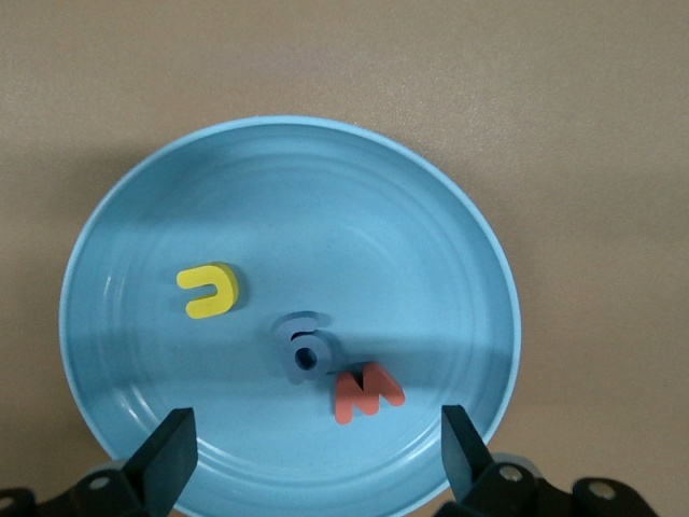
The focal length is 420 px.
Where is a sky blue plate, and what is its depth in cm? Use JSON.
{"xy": [334, 223], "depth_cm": 18.7}
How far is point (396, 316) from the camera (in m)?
0.198
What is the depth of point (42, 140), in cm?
18.1
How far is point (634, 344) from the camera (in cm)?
20.5
